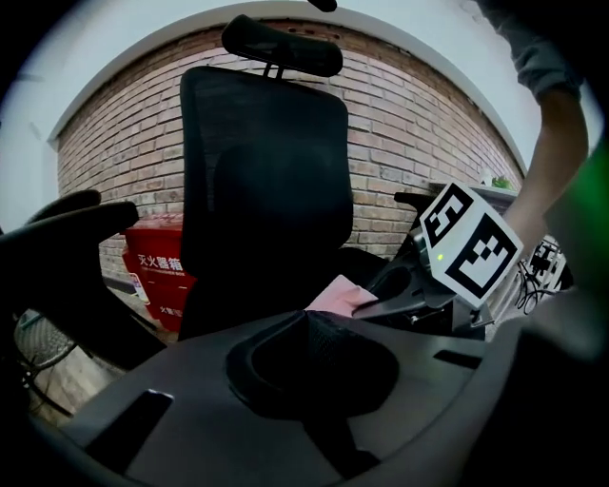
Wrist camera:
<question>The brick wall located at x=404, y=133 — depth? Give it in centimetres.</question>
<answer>48.4 cm</answer>
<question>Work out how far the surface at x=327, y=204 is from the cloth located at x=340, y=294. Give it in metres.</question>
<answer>0.281 m</answer>
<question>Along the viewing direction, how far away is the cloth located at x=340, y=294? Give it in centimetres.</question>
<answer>17.7 cm</answer>
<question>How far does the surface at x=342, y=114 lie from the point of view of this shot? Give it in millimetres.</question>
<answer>408 mm</answer>
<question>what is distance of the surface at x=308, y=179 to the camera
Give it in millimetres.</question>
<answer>368 mm</answer>
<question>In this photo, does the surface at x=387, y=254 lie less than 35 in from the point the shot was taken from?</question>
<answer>yes</answer>
